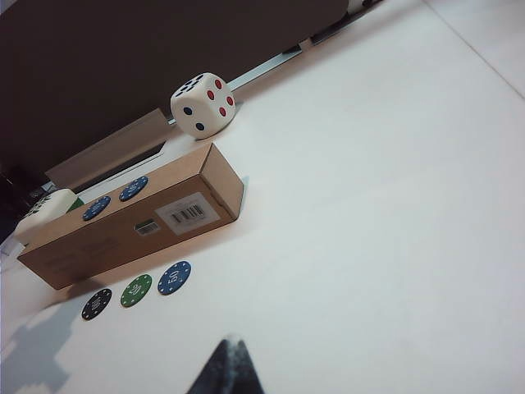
Robot, how far are your fingertips from the box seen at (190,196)? Use mm.
Roughly 297 mm.

